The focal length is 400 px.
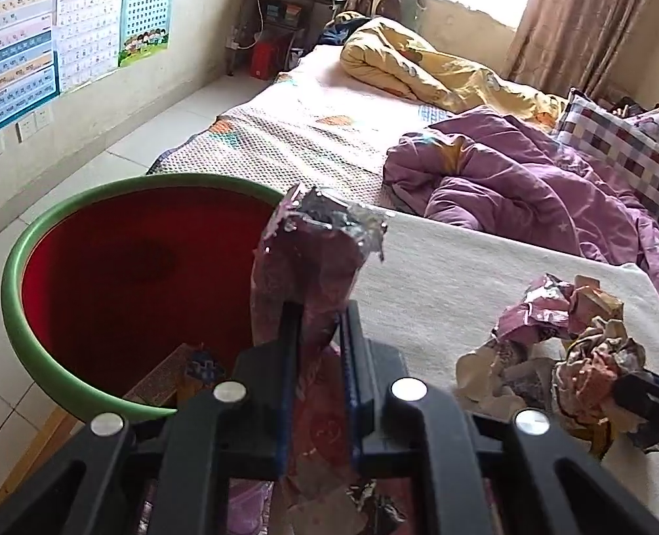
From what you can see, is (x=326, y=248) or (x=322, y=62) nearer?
(x=326, y=248)

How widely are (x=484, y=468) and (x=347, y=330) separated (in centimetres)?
4.8

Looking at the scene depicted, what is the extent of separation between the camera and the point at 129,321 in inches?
15.28

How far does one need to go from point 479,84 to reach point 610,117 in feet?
2.17

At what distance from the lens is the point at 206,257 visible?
15.15 inches

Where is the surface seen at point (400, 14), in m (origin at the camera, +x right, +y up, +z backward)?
(0.501, 1.710, -2.344)

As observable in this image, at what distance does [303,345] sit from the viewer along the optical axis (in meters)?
0.11

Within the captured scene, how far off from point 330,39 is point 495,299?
2152mm

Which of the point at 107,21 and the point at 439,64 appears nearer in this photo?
the point at 107,21

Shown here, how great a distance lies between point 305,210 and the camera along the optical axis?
0.342ft

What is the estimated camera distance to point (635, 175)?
1.37 metres

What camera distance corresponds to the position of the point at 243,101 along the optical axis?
7.652 feet

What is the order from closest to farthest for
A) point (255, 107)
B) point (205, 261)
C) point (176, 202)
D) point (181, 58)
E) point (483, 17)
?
point (176, 202)
point (205, 261)
point (255, 107)
point (181, 58)
point (483, 17)

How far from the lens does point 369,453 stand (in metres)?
0.07

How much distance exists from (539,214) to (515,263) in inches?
20.74

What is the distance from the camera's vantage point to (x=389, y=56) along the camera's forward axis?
1.62 meters

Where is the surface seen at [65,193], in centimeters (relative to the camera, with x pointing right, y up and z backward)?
(-111.2, 27.5, -141.7)
